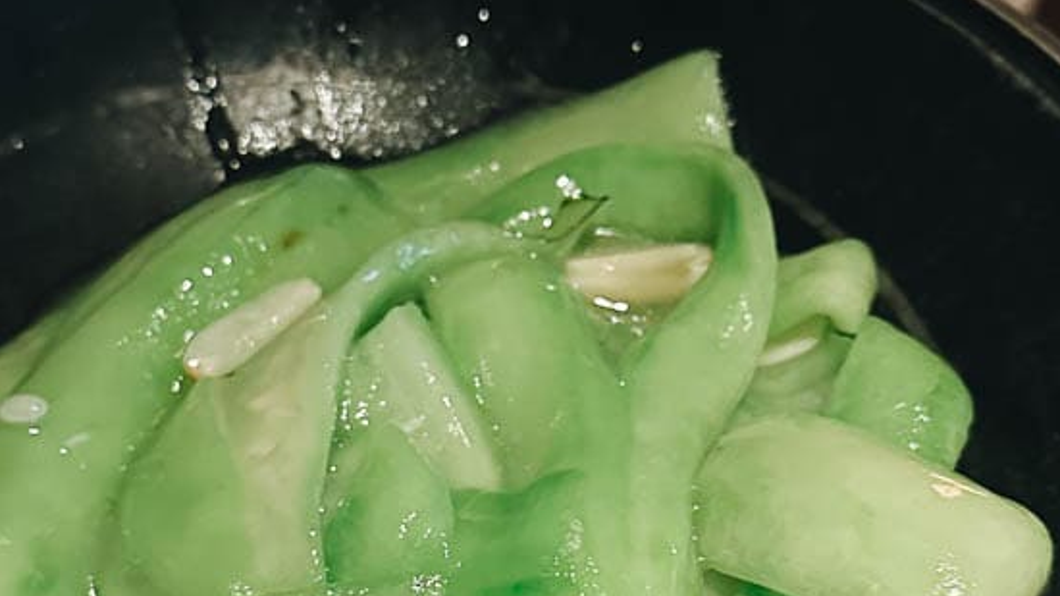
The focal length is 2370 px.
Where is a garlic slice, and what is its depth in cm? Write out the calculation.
Location: (638, 274)
Edge pixels: (569, 280), (708, 265)
Size in the image = √((708 - 569)² + (280 - 265)²) = 140 px
True size ≈ 2.4 cm
Distance from the camera = focal length · true size / size in the image = 2370 · 2.4 / 140 = 40.6 cm
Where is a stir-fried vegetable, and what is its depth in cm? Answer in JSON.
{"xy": [448, 548], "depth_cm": 36.3}
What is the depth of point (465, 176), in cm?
43.1
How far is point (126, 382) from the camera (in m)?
0.39
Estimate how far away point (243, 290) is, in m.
0.40
